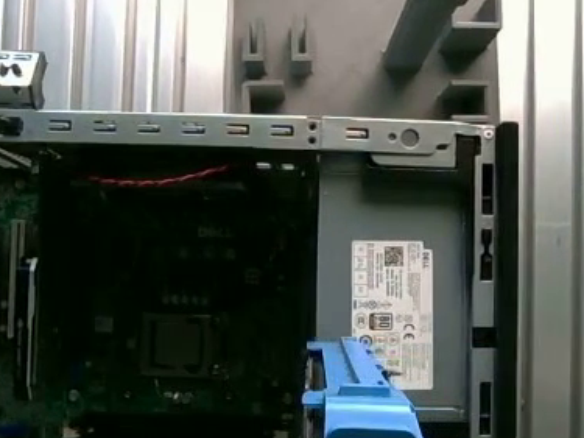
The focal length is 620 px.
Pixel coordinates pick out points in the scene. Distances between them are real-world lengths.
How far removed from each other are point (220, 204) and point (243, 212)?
0.018 m

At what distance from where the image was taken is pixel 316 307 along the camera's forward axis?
0.316m

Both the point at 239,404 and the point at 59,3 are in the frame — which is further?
the point at 59,3

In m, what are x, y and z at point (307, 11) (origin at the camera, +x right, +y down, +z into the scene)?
(0.013, -0.161, 0.495)

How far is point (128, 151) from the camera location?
0.324 meters

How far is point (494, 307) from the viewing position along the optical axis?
12.02 inches

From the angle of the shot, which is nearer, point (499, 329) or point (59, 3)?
point (499, 329)

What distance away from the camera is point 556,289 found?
1.559ft

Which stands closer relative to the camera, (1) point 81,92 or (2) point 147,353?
(2) point 147,353

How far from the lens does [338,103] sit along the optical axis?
1.593 ft

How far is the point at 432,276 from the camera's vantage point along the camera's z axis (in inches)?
12.49

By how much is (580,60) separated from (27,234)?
1.474ft

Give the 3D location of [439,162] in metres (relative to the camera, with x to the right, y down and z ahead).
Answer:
(0.075, -0.028, 0.312)

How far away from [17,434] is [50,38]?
30.1cm

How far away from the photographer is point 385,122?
1.026ft

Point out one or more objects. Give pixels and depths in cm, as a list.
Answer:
- white printed sticker [391, 298]: 31.6 cm
- grey box [397, 198]: 32.2 cm

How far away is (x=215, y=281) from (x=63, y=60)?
21.2 cm

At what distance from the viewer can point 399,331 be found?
1.031 ft
